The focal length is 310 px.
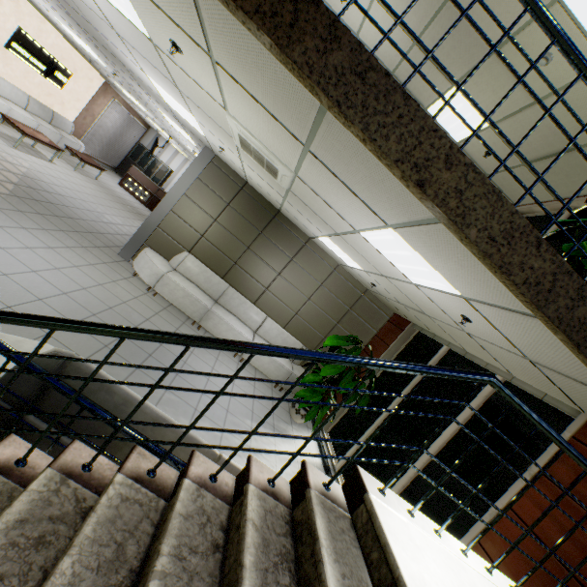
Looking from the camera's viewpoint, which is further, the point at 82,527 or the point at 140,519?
the point at 140,519

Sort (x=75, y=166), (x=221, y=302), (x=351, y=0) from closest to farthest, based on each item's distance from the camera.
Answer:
(x=351, y=0) → (x=221, y=302) → (x=75, y=166)

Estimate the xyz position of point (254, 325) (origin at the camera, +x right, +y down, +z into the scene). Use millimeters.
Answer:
(-954, 788, 7662)

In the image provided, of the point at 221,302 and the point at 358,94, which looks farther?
the point at 221,302

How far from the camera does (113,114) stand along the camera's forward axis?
14.4m

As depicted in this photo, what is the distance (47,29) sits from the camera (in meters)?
9.52

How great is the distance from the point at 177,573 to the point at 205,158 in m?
7.47

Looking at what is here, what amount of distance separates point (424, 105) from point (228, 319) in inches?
244

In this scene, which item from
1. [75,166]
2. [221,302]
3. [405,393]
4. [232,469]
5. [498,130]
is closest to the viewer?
[498,130]

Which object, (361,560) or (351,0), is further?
(351,0)

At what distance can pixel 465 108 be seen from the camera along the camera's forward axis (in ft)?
18.9

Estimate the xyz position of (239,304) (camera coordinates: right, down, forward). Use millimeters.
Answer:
(-1325, 260, 7594)

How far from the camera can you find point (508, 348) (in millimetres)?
3323

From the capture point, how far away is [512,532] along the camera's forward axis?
10.4 ft

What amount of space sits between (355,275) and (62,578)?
6871mm

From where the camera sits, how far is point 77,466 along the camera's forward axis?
1.68 m

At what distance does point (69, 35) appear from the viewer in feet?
27.4

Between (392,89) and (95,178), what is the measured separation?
14.4 m

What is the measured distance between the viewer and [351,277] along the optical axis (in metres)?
7.95

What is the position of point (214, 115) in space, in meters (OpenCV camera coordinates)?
(-1.04, -2.33, 4.05)

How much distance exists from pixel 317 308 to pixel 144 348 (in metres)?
4.36

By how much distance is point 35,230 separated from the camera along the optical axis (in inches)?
215

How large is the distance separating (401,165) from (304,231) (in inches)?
233
